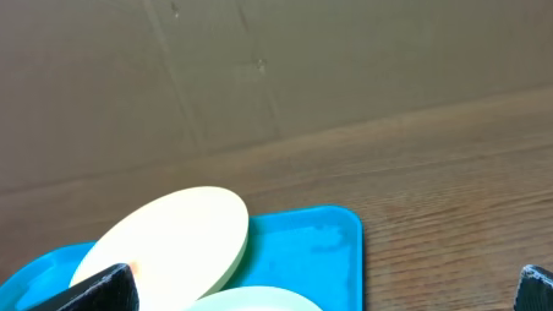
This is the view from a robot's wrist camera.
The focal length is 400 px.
the smeared pale plate near (x=179, y=239) along-axis distance ahead of gripper (centimeters): 28.4
fingertips → the tray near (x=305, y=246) (centimeters): 30.5
the smeared pale plate near (x=179, y=239) left or right of hand: left
